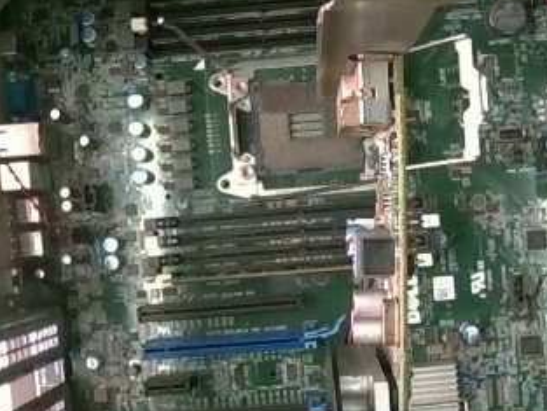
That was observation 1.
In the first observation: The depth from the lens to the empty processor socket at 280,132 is 38.0cm.
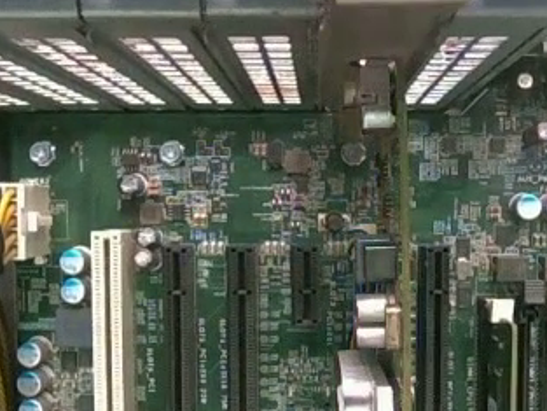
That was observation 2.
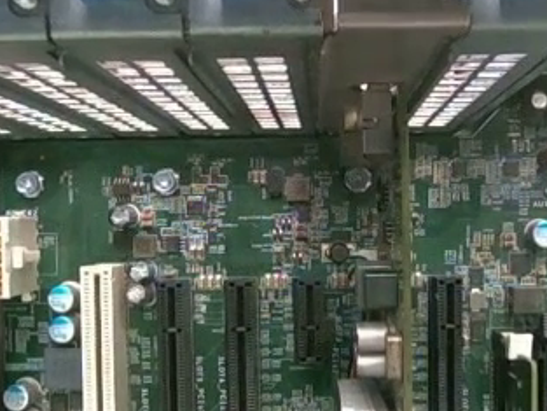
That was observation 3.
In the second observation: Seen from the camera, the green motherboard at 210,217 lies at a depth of 22.5cm.
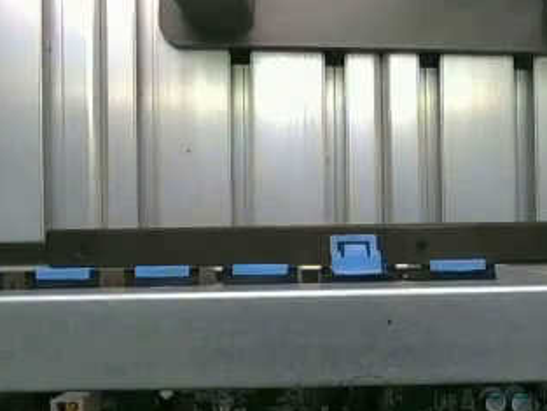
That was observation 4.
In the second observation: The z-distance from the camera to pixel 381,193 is 21.8cm.
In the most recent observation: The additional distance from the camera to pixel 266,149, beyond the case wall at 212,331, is 17.2cm.
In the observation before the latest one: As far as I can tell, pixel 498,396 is 19.8cm from the camera.
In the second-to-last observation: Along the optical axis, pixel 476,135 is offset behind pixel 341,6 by 10.3cm.
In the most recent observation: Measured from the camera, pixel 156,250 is 27.7cm away.
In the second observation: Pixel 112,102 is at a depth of 21.1cm.
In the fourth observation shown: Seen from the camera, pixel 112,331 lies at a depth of 12.1cm.
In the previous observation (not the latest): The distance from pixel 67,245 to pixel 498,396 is 13.8cm.
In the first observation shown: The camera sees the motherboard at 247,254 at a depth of 37.9cm.
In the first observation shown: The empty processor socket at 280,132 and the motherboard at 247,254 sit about 6.9cm from each other.
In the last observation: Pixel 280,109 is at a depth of 29.3cm.
